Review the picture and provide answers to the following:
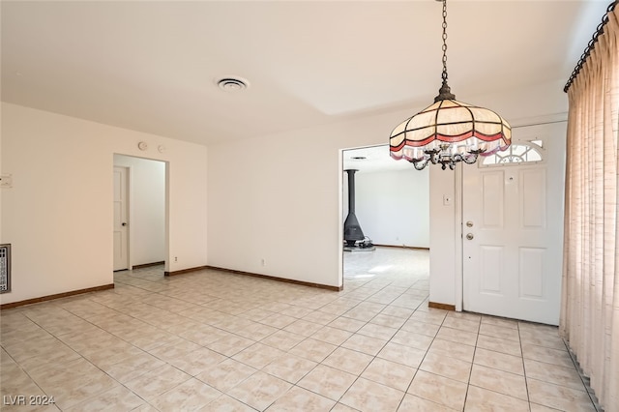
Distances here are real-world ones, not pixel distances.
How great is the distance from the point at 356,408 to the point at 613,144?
2.15 metres

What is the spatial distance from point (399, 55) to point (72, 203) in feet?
15.0

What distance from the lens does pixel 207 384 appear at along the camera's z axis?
1.98 m

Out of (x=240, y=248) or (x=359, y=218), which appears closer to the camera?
(x=240, y=248)

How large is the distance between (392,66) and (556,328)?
309 centimetres

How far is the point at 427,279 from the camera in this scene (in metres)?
4.84

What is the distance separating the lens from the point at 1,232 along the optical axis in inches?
134

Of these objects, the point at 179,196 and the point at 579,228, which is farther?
the point at 179,196

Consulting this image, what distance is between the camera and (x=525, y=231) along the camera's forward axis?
3.04 meters

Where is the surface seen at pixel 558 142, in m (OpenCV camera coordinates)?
(2.55, -0.65, 2.90)

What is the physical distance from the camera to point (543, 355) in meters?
2.36

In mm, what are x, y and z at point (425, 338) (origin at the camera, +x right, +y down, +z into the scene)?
(1101, 1258, 2695)

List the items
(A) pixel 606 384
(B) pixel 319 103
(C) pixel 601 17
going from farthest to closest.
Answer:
(B) pixel 319 103 > (C) pixel 601 17 > (A) pixel 606 384

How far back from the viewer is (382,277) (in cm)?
511

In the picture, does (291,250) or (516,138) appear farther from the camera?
(291,250)

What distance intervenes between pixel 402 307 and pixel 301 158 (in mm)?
2648

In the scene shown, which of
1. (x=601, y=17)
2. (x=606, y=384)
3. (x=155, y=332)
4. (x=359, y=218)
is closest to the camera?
(x=606, y=384)

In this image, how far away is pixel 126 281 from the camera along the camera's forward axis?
4773 mm

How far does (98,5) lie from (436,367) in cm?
347

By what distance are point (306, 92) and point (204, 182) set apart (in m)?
3.48

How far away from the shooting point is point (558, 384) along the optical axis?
1978 mm

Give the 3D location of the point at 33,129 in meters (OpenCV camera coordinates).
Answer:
(-3.54, -0.99, 3.63)

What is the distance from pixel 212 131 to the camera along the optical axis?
471cm
